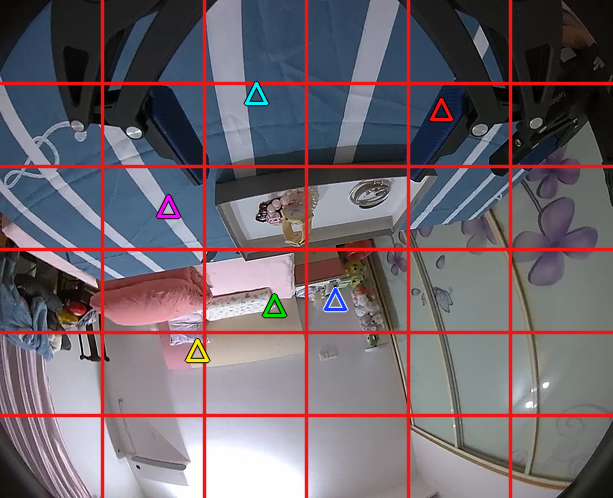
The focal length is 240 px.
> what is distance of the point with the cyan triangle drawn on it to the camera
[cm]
18.6 centimeters
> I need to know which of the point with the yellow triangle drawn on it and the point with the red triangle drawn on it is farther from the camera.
The point with the yellow triangle drawn on it
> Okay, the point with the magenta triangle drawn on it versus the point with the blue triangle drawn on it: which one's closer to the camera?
The point with the magenta triangle drawn on it
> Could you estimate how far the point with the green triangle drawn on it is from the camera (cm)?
219.4 centimeters
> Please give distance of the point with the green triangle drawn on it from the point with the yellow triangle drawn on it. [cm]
93.4 centimeters
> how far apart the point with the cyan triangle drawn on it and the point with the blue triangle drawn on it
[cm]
233.6 centimeters
